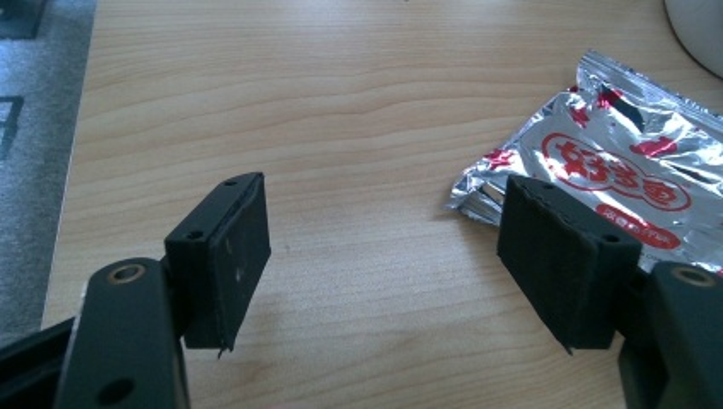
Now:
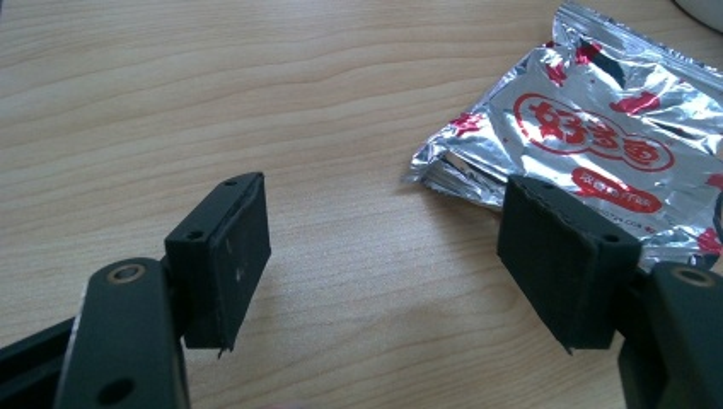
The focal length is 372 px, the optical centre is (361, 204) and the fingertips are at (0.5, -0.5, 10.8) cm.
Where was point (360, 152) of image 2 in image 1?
[402, 180]
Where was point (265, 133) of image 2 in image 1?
[317, 158]
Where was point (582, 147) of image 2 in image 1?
[605, 185]
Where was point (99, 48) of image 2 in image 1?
[173, 75]
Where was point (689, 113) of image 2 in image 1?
[705, 159]
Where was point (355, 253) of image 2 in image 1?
[399, 271]
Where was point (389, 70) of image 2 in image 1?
[428, 106]
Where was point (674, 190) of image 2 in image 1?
[691, 229]
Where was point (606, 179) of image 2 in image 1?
[627, 216]
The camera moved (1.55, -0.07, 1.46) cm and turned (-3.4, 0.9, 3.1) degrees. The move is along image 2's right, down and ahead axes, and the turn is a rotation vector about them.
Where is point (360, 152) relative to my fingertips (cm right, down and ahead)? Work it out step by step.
Match in image 1: (402, 180)
Lens distortion: small
With the camera's turn undone = (402, 180) rotated by (3.4, -0.9, -3.1) degrees = (394, 156)
Parallax in x = 394 - 360 = 34 px
Pixels from centre = 394 - 361 = 33 px
Depth = (focal length · move right - pixels from centre · move ahead) / parallax = (372 · 1.55 - 33 · 1.46) / 34 = (576.6 - 48.18) / 34 = 528.42 / 34 = 15.5 cm
Right of the camera = (x - centre x) · depth / focal length = (360 - 361) · 15.5 / 372 = 0.0 cm
Down from the camera = (y - centre y) · depth / focal length = (152 - 204) · 15.5 / 372 = -2.2 cm
Offset = (right, down, depth) - fingertips = (0.0, -2.2, 15.5) - (0.5, -0.5, 10.8) = (-0.5, -1.7, 4.7) cm
Between the fingers? no
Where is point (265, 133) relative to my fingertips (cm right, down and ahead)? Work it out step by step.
Match in image 1: (317, 158)
Lens distortion: small
With the camera's turn undone = (317, 158) rotated by (3.4, -0.9, -3.1) degrees = (308, 138)
Parallax in x = 308 - 265 = 43 px
Pixels from centre = 308 - 361 = -53 px
Depth = (focal length · move right - pixels from centre · move ahead) / parallax = (372 · 1.55 - (-53) · 1.46) / 43 = (576.6 - (-77.38)) / 43 = 653.98 / 43 = 15.2 cm
Right of the camera = (x - centre x) · depth / focal length = (265 - 361) · 15.2 / 372 = -3.9 cm
Down from the camera = (y - centre y) · depth / focal length = (133 - 204) · 15.2 / 372 = -2.9 cm
Offset = (right, down, depth) - fingertips = (-3.9, -2.9, 15.2) - (0.5, -0.5, 10.8) = (-4.4, -2.4, 4.4) cm
Between the fingers? no
